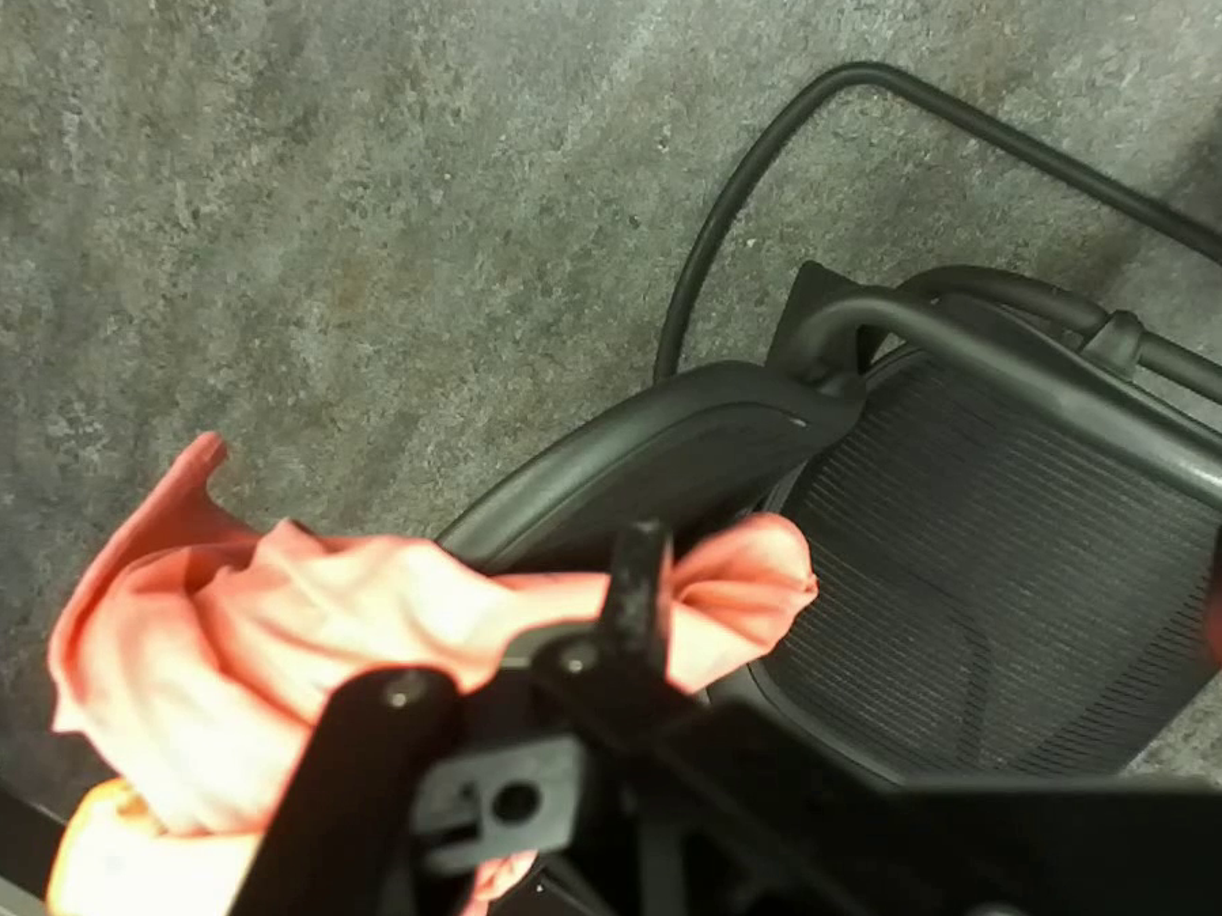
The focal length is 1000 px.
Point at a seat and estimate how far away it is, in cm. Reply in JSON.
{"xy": [1003, 491], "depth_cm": 87.0}
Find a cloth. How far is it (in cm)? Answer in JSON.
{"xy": [224, 617], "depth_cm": 36.3}
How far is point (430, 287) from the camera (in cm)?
139.5
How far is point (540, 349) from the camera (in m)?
1.40
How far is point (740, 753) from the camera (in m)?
0.09
